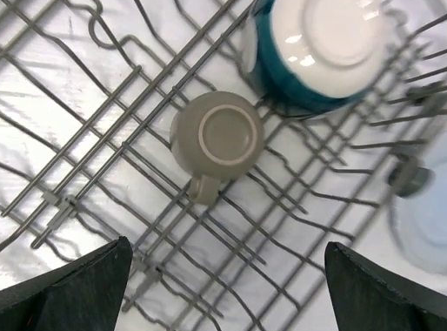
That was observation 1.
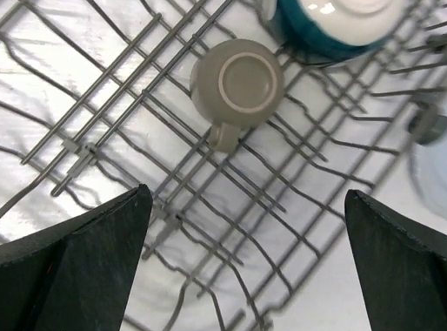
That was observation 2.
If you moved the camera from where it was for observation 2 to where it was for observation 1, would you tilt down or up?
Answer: up
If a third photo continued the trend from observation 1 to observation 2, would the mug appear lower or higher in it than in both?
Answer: higher
